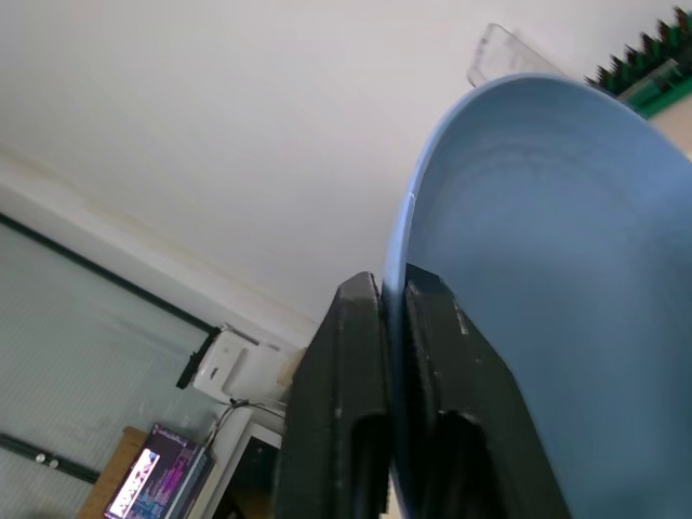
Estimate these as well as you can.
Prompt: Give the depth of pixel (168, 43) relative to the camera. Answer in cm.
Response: 79.7 centimeters.

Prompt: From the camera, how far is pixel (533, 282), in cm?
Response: 14.7 centimeters.

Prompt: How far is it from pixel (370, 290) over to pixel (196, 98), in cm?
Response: 90.7 centimeters.

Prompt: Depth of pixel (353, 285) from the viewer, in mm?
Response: 79 millimeters.

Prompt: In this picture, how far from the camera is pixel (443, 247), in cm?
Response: 12.4 centimeters.

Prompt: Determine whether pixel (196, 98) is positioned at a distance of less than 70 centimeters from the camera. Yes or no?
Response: No.

